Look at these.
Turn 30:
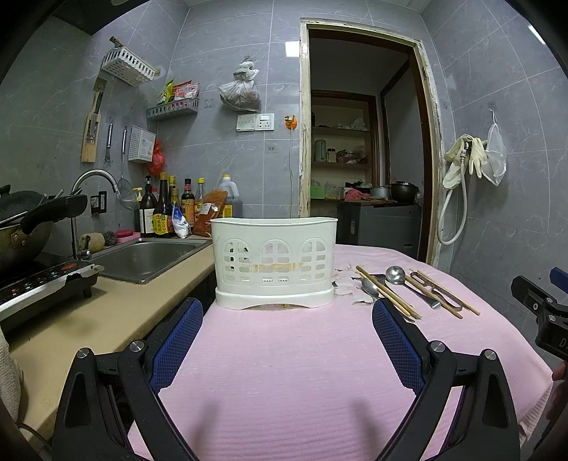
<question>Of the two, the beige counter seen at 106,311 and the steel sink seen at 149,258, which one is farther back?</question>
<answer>The steel sink</answer>
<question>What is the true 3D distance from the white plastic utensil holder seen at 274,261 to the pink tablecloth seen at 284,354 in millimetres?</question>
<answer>127 millimeters</answer>
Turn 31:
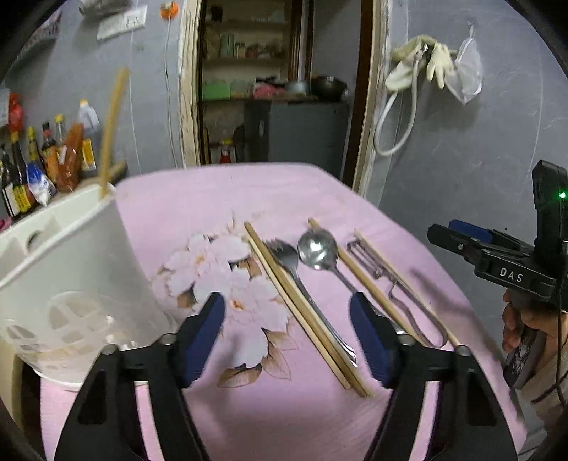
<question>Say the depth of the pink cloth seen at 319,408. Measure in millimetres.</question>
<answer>115 millimeters</answer>
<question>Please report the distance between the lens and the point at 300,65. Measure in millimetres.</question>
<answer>1427 millimeters</answer>
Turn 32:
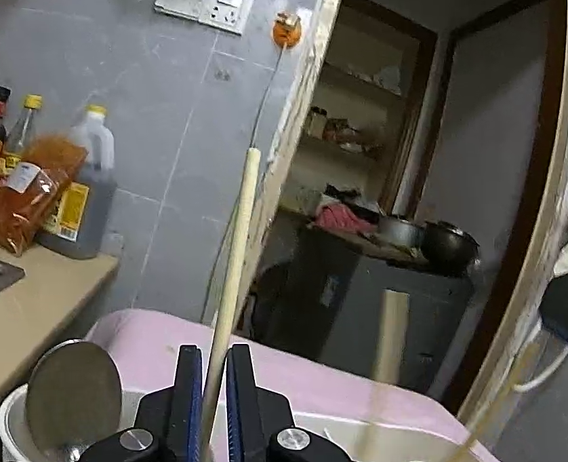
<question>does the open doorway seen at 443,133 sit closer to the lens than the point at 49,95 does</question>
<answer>No</answer>
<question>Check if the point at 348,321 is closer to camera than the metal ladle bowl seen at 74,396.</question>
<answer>No</answer>
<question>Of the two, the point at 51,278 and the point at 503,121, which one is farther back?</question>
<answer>The point at 503,121</answer>
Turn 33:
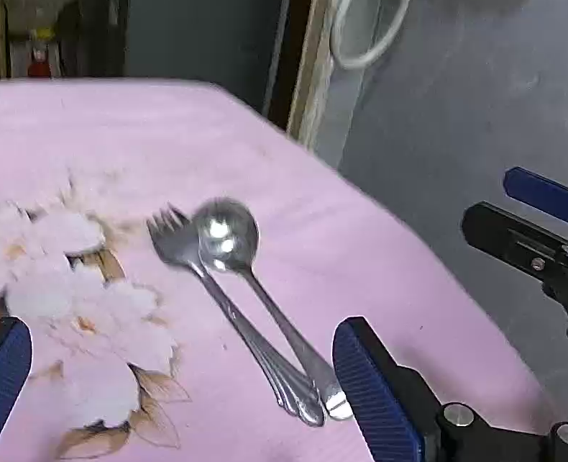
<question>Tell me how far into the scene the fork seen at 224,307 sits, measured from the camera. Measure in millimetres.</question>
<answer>242 millimeters</answer>
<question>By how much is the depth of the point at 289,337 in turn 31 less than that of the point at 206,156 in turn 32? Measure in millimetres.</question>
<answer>563 millimeters</answer>
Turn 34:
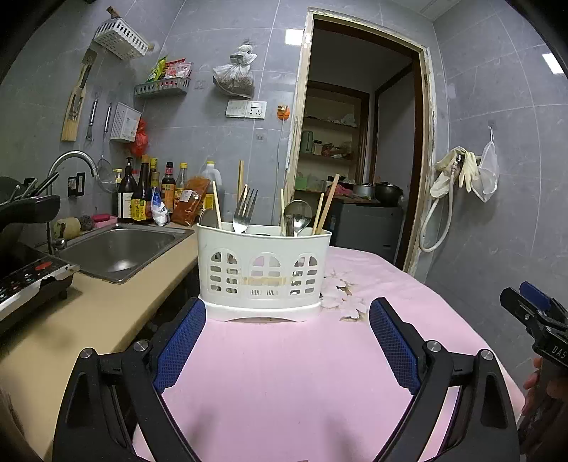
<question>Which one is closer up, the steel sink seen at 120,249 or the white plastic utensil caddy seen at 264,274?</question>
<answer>The white plastic utensil caddy</answer>
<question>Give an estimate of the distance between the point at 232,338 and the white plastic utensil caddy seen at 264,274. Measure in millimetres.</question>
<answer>91 millimeters</answer>
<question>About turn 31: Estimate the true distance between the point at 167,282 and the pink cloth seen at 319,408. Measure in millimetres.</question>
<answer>177 millimeters</answer>
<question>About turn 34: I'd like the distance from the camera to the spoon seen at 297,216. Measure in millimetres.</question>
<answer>318 millimeters</answer>
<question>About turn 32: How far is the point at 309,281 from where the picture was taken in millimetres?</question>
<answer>1448 millimeters</answer>
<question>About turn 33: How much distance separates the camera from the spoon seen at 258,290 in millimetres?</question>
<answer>258 millimeters</answer>
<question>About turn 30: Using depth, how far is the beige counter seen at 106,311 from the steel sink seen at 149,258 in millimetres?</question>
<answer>554 millimeters</answer>
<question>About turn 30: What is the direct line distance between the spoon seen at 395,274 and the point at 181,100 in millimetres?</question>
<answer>1057 millimeters</answer>
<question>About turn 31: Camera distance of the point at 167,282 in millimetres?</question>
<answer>194 millimeters</answer>
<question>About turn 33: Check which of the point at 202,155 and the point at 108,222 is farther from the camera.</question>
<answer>The point at 202,155</answer>
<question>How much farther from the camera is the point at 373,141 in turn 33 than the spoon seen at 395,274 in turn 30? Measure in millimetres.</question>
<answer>625 millimeters</answer>
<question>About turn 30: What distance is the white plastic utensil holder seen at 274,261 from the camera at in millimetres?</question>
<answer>293 millimeters</answer>
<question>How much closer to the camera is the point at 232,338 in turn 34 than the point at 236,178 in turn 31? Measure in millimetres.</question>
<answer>139 millimeters</answer>
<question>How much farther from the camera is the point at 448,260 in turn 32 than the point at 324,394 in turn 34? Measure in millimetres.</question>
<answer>1170 millimeters</answer>
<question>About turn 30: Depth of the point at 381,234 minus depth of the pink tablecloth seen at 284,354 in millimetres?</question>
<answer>1107 millimeters</answer>
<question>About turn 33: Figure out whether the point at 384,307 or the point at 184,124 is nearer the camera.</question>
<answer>The point at 384,307</answer>
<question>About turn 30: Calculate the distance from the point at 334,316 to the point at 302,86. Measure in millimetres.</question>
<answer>998 millimeters</answer>
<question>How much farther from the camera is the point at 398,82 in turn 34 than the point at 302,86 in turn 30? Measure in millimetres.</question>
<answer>459 millimeters</answer>
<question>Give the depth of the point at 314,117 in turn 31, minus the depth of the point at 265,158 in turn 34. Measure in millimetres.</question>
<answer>151 millimeters</answer>
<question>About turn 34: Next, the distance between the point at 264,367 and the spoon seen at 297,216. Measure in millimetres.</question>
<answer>209 millimeters</answer>
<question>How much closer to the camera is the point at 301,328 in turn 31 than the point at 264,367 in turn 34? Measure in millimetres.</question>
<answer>34 millimeters</answer>
